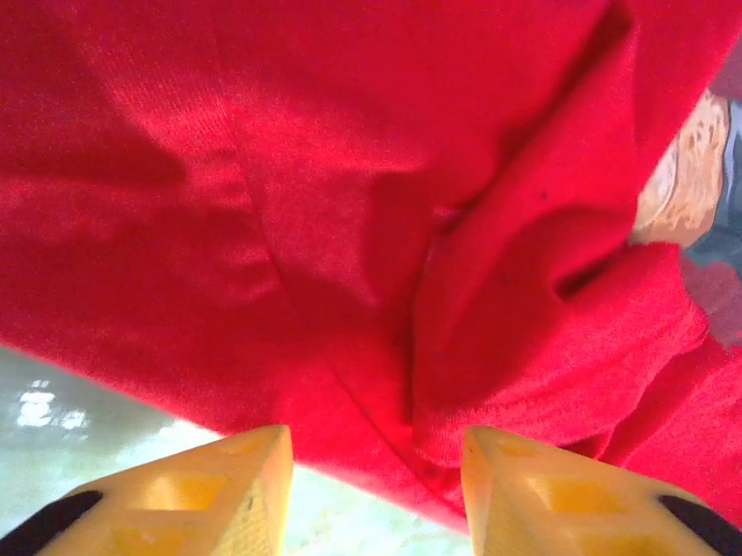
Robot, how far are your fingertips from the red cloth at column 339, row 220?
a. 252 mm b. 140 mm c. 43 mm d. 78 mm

c.

